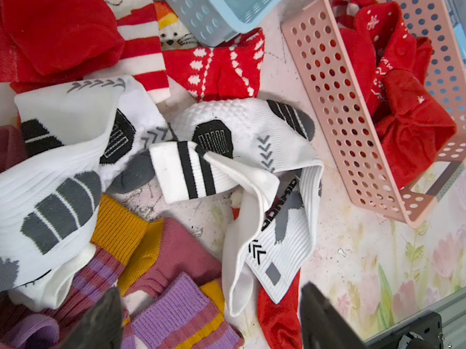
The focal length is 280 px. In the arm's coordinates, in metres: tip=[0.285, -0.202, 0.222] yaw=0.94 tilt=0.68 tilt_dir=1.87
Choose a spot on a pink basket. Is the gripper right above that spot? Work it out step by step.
Pink basket: at (328, 93)
Spot straight below the gripper: (124, 210)
Gap right in the image ≈ 0.236 m
Gap up in the image ≈ 0.119 m
Image right, in the arm's axes = (cos(yaw), sin(yaw)) = (cos(0.94), sin(0.94)) = (0.590, 0.808)
Image up, in the arm's axes = (-sin(yaw), cos(yaw)) = (-0.808, 0.590)
Move = gap right × image right + gap up × image up = 0.236 × (0.590, 0.808) + 0.119 × (-0.808, 0.590) = (0.043, 0.261) m
Target = tip + move = (0.285, -0.202) + (0.043, 0.261) = (0.328, 0.059) m
Length of the move = √(0.043² + 0.261²) = 0.265 m
Lined up (within 0.02 m)? 0.265 ≥ 0.02, so no
